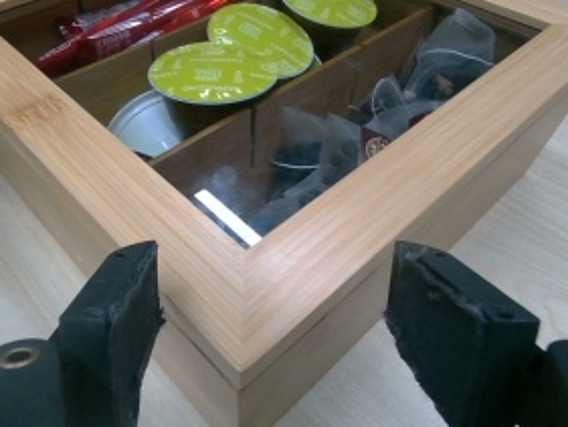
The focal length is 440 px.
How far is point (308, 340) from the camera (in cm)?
12.6
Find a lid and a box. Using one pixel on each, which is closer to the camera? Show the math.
Lid: pixel (205, 73), depth ~ 17.4 cm
Box: pixel (275, 302), depth ~ 10.6 cm
Depths: 10.6 < 17.4
Closer: box
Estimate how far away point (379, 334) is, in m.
0.195
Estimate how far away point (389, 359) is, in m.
0.188
